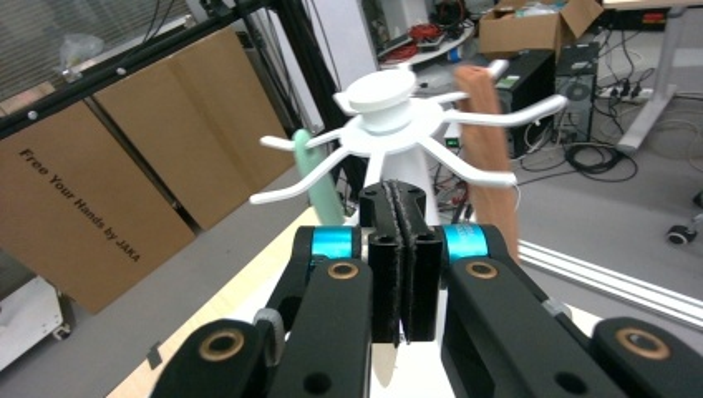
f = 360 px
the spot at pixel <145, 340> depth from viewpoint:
164.0 centimetres.
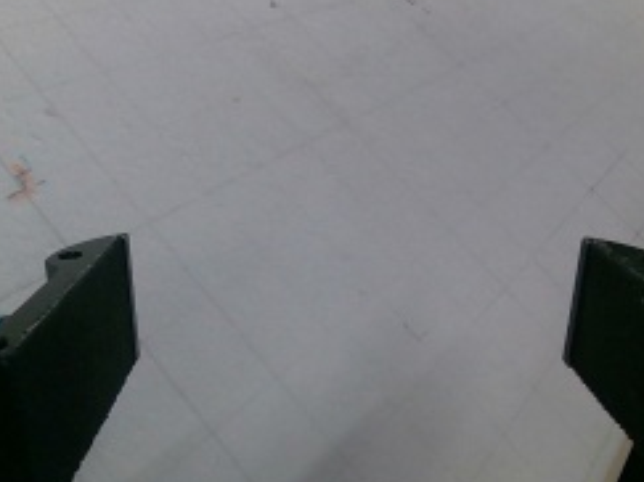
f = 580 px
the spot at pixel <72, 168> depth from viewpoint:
13.6 centimetres.
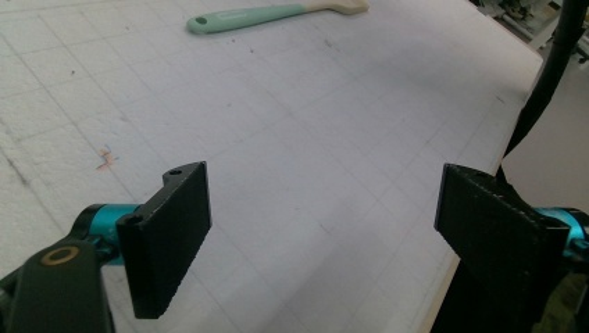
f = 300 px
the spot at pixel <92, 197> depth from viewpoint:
11.6 centimetres.
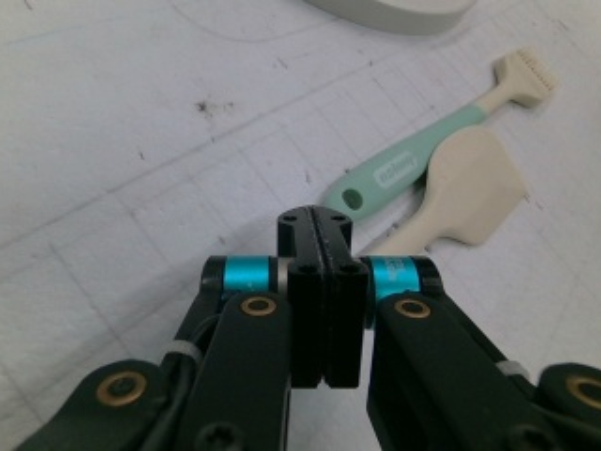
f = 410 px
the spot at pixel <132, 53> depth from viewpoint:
12.0 centimetres.
